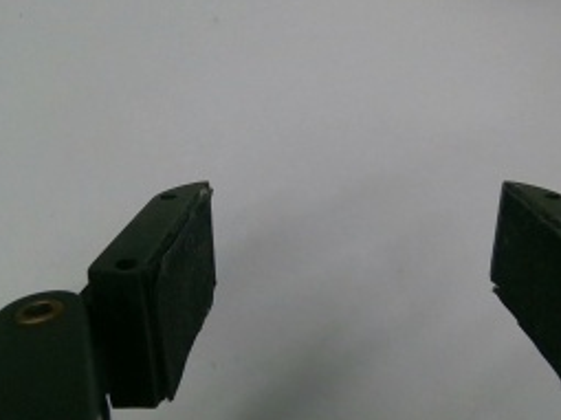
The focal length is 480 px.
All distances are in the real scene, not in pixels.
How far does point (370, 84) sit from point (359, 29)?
0.103ft

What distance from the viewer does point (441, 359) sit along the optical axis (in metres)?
0.133

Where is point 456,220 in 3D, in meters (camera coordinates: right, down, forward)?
(0.059, 0.004, 0.156)

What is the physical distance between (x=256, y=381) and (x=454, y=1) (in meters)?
0.187

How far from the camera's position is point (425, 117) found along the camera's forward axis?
0.584 ft

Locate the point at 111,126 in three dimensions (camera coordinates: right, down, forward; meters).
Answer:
(-0.058, -0.029, 0.171)

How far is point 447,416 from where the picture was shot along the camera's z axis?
0.125m

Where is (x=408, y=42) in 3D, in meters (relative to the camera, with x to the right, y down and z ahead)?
(0.054, -0.071, 0.198)

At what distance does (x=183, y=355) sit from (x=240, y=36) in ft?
0.480

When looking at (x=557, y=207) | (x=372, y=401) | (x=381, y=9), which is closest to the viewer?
(x=557, y=207)

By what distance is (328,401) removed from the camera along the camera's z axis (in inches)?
4.99

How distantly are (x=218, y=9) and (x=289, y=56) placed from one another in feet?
0.127

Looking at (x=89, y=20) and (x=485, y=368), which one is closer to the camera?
(x=485, y=368)

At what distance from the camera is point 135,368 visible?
0.244ft

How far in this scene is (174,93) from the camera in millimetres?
179

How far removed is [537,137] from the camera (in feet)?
0.573

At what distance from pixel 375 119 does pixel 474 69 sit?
0.176ft

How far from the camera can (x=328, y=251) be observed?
0.149 metres

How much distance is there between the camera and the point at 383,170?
165mm

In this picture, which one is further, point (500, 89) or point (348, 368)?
point (500, 89)

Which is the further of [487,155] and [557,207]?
[487,155]

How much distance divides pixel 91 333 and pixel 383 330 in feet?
0.293

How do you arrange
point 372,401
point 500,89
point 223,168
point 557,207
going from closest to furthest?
point 557,207
point 372,401
point 223,168
point 500,89
